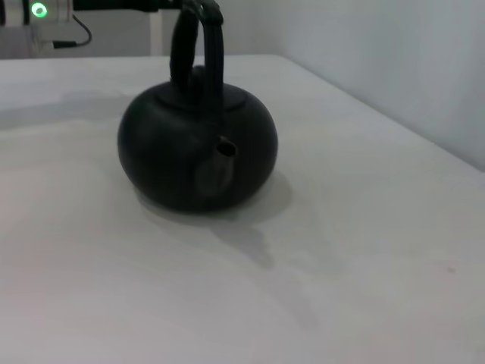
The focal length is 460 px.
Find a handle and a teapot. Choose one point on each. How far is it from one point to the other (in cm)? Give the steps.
Handle: pixel (214, 64), depth ≈ 31.8 cm
Teapot: pixel (198, 155), depth ≈ 32.1 cm
Offset in the image plane ≈ 6.4 cm
Depth offset = 32.1 - 31.8 = 0.3 cm
Straight-line distance = √(offset in the image plane² + depth offset²) = √(6.4² + 0.3²) = 6.4 cm
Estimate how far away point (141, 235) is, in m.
0.341
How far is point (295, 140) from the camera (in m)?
0.505
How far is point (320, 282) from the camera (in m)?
0.309
